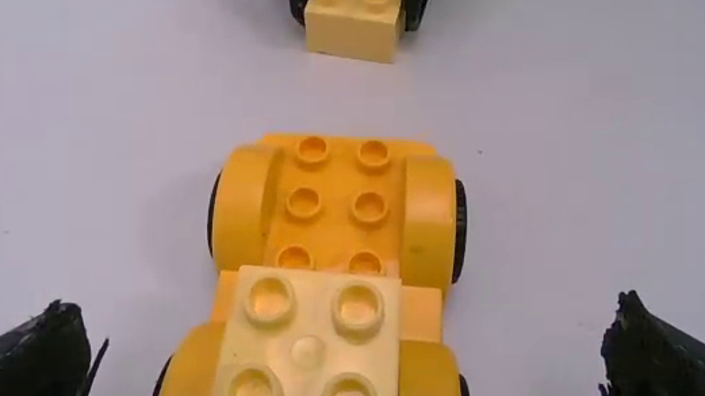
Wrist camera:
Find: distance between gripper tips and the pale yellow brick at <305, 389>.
0.4 in

